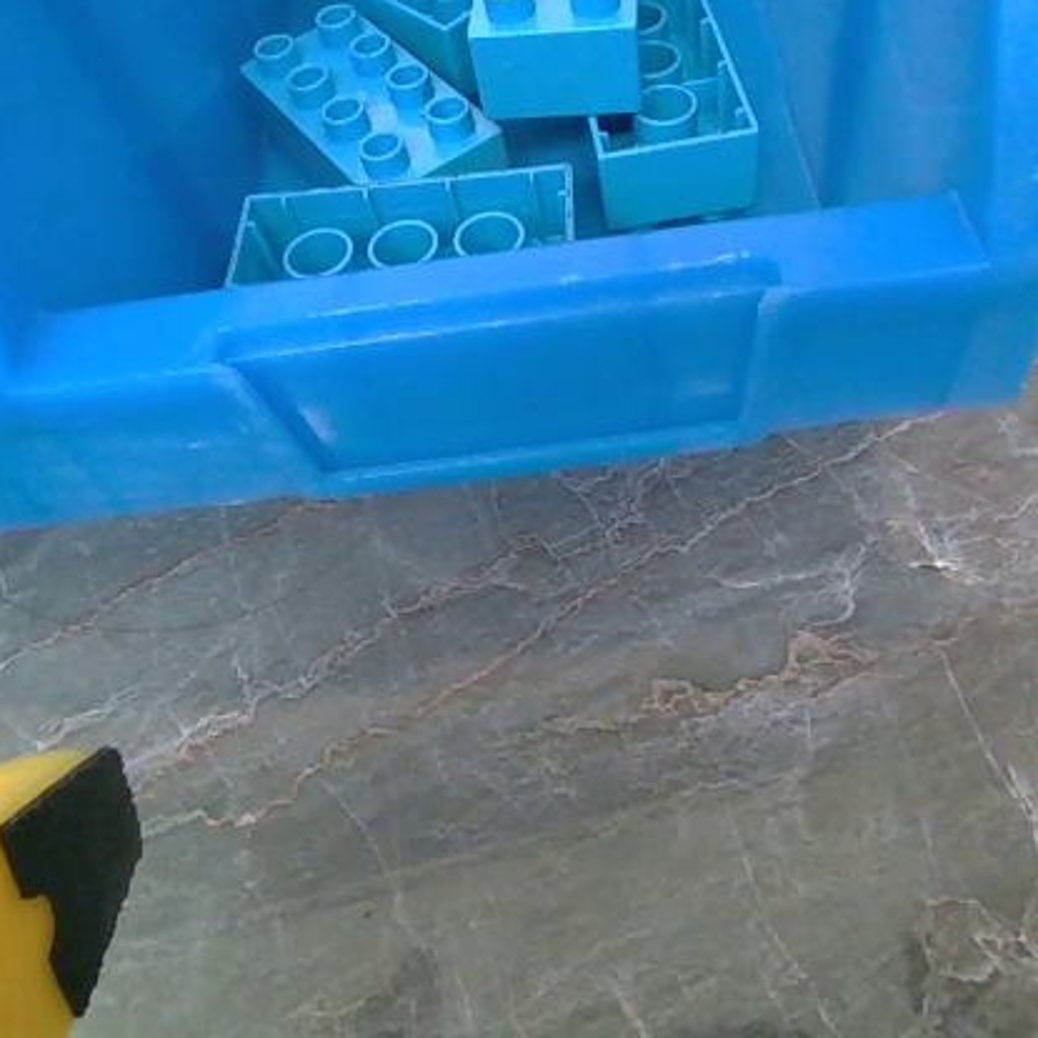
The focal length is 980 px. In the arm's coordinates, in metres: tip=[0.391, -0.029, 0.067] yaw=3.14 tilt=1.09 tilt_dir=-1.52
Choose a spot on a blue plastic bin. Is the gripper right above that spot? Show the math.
Blue plastic bin: pixel (929, 243)
Where the gripper would land: (652, 908)
Error right in the picture ~ 0.040 m
Error up in the picture ~ 0.061 m
Picture right, in the arm's axes = (cos(yaw), sin(yaw)) = (cos(3.14), sin(3.14)) = (-1.000, 0.002)
Picture up, in the arm's axes = (-sin(yaw), cos(yaw)) = (-0.002, -1.000)
Move = error right * picture right + error up * picture up = 0.040 * (-1.000, 0.002) + 0.061 * (-0.002, -1.000) = (-0.040, -0.061) m
New position = tip + move = (0.391, -0.029) + (-0.040, -0.061) = (0.351, -0.090) m
Length of the move = sqrt((-0.040)**2 + (-0.061)**2) = 0.073 m
Lined up (within 0.02 m)? 0.073 >= 0.02, so no
